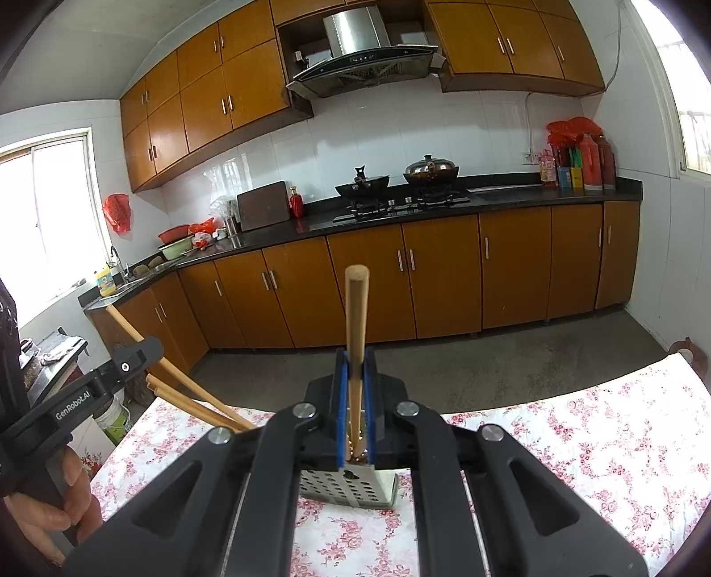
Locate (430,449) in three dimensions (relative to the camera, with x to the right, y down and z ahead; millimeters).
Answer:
(20, 42, 61)

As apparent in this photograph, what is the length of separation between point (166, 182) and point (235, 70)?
1283 mm

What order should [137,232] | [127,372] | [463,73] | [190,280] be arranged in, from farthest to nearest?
[137,232]
[190,280]
[463,73]
[127,372]

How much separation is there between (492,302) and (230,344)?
67.23 inches

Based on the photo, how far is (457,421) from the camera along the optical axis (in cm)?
35.2

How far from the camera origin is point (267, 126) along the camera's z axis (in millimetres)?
1494

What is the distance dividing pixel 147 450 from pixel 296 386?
1.092m

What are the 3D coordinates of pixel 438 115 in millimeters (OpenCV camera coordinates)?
(531, -1110, 1447)

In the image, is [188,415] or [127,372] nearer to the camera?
[127,372]

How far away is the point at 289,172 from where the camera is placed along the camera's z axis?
177.1 cm

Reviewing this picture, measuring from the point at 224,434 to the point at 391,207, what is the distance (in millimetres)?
1401

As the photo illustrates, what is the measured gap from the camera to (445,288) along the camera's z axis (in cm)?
134.4

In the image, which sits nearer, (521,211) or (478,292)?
(521,211)

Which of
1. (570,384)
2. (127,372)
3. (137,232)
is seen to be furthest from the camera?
(137,232)

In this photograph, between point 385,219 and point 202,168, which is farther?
point 202,168

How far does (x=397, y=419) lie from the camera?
75 millimetres

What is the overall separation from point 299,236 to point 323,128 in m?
0.849

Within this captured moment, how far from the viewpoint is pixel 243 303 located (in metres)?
1.597

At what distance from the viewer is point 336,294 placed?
145.9cm

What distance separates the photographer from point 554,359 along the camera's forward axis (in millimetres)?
1106

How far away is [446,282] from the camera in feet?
4.362

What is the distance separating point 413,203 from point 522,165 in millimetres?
911

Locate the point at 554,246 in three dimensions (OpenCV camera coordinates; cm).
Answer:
(102.8, -21.5, 113.1)
